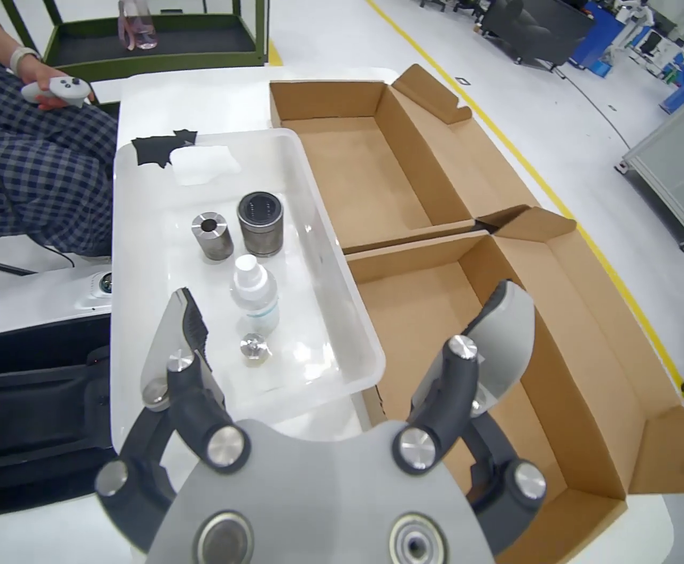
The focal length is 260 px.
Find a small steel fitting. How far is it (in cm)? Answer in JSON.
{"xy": [253, 349], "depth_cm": 24.4}
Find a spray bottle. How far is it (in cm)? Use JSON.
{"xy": [255, 300], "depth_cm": 21.4}
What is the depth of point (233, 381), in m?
0.27
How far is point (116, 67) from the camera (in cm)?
69.8
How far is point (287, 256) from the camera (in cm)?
34.5
